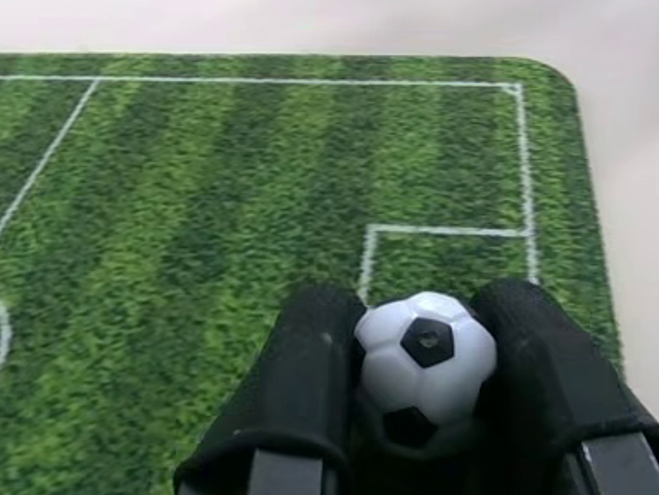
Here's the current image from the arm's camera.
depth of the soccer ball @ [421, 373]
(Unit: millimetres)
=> 80 mm
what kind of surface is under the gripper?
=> a green mat printed like a sports pitch
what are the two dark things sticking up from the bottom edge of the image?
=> They're the black fingers of the gripper.
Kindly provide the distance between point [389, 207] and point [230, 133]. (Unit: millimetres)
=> 46 mm
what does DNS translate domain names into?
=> IP addresses
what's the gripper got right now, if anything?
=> a small toy soccer ball
